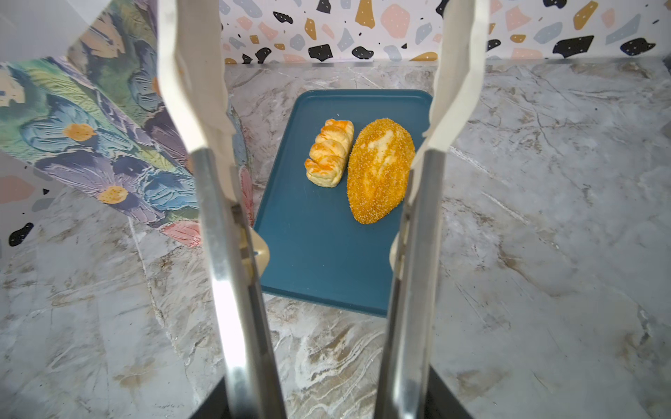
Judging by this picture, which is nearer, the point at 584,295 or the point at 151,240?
the point at 584,295

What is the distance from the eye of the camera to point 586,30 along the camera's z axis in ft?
1.387

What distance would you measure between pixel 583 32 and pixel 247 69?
68.3 cm

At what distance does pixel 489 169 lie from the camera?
365mm

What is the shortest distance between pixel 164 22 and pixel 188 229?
1.084 ft

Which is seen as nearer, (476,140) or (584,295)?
(584,295)

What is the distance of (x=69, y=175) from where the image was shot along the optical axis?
221 millimetres

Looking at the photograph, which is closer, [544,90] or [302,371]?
[302,371]

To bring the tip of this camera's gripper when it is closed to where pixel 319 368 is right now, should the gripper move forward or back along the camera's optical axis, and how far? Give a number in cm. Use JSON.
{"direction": "forward", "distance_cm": 19.2}

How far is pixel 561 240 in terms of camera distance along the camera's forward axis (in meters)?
0.307

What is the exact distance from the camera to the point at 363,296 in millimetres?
310

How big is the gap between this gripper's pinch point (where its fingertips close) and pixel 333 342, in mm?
229

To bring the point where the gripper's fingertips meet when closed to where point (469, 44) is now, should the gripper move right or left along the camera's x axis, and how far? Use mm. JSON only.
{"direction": "right", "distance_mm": 43}

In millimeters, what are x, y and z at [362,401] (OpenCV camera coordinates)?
(36, 205, 266)

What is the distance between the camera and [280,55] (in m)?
0.588

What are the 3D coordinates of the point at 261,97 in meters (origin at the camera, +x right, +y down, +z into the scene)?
(-0.154, -0.231, 0.526)

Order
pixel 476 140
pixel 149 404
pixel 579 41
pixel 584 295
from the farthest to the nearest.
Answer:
pixel 579 41, pixel 476 140, pixel 149 404, pixel 584 295

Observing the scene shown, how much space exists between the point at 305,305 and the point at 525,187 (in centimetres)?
35.5

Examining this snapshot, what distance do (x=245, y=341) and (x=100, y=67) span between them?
0.224 metres

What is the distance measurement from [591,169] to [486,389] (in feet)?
1.080

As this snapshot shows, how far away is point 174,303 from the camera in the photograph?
350 millimetres

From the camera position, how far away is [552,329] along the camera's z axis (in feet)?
0.881

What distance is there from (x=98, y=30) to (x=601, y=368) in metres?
0.538

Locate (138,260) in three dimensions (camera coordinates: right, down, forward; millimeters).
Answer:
(-322, 82, 393)

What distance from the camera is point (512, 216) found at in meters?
0.329

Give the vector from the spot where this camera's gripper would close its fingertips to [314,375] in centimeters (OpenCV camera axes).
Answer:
(-1.8, 14.0, 19.0)

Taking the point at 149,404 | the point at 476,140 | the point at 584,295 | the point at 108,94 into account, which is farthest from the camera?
the point at 476,140
